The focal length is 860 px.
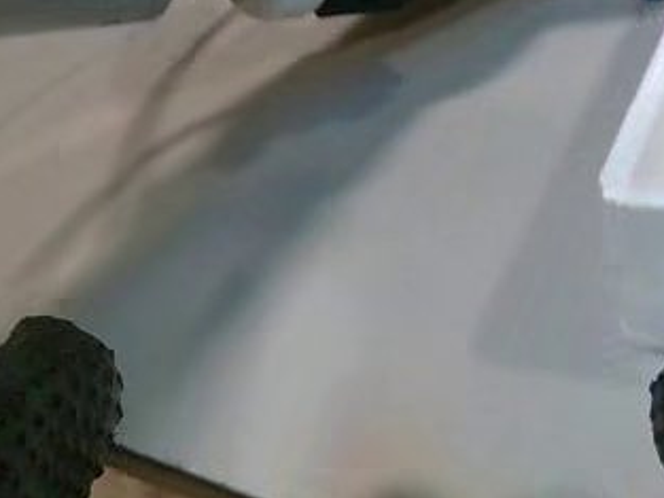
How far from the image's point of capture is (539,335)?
0.571 ft

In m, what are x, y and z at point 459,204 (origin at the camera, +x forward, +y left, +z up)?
(0.214, -0.031, 0.011)

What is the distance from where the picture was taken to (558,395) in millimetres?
162

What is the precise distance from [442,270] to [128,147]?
0.478 ft

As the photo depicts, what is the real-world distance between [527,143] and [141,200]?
4.86 inches

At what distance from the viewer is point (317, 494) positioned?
0.167 m

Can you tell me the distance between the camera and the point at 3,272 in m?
0.276

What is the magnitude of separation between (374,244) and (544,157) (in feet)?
0.155

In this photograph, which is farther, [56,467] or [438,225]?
[438,225]

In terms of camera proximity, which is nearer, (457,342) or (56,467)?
(56,467)

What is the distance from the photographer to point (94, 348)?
0.096 metres

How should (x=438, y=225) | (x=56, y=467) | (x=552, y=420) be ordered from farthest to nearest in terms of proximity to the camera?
(x=438, y=225)
(x=552, y=420)
(x=56, y=467)

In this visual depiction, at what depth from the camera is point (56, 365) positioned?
87 mm

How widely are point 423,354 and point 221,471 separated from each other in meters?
0.050

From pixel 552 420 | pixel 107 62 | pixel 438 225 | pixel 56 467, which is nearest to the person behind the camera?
pixel 56 467

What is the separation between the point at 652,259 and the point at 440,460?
5.4cm

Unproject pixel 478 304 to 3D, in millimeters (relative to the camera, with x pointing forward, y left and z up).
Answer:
(187, -32, -12)

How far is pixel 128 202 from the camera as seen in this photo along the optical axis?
10.84 inches

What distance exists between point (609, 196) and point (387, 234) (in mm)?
74

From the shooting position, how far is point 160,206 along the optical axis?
0.876 ft

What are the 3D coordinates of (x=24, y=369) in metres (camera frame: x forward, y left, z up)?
(0.083, 0.030, -0.012)

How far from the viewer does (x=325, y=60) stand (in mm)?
288

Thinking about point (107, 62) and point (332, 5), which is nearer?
point (332, 5)
